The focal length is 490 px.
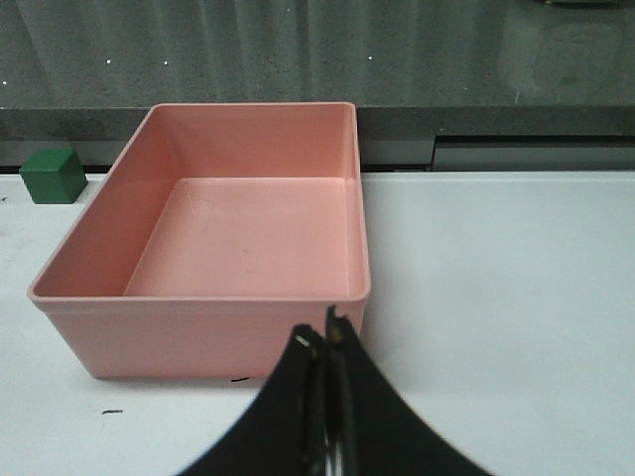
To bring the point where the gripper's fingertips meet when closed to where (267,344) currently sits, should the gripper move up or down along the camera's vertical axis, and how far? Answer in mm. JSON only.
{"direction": "down", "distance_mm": 57}

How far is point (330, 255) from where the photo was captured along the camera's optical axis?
516 millimetres

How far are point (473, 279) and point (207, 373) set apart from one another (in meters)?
0.269

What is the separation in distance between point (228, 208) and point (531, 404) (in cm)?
37.3

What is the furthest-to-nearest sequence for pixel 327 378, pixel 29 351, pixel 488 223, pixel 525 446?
pixel 488 223 > pixel 29 351 > pixel 525 446 > pixel 327 378

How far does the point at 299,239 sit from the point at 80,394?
25.2 centimetres

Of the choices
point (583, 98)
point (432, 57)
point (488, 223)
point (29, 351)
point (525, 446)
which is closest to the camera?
point (525, 446)

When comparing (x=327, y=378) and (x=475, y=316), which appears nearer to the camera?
(x=327, y=378)

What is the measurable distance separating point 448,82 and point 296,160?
0.225 metres

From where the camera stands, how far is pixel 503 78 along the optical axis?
646 mm

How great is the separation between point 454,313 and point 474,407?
9.5 cm

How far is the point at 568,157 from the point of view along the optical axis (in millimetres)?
633

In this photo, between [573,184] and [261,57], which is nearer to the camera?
[573,184]

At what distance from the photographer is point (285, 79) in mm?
662

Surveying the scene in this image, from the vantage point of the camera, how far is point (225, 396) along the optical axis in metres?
0.390

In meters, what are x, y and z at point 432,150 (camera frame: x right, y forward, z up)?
(0.153, 0.636, 0.099)

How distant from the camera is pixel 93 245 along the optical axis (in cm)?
42.6

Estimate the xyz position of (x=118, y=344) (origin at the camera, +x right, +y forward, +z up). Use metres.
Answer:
(-0.147, 0.370, -0.089)

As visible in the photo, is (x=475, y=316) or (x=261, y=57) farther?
(x=261, y=57)

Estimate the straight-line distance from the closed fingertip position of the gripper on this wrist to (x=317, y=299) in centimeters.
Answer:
21.6

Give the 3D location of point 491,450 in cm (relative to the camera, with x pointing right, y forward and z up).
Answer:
(12.6, 35.1, -16.0)

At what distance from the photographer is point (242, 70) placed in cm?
68.9

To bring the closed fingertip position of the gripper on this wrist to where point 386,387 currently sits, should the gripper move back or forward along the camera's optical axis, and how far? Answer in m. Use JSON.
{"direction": "back", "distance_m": 0.033}

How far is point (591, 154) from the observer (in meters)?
0.628

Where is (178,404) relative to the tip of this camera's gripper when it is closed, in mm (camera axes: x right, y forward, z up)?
(-110, 269, -107)

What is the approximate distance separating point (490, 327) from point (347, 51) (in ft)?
1.582

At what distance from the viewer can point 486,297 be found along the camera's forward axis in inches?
18.47
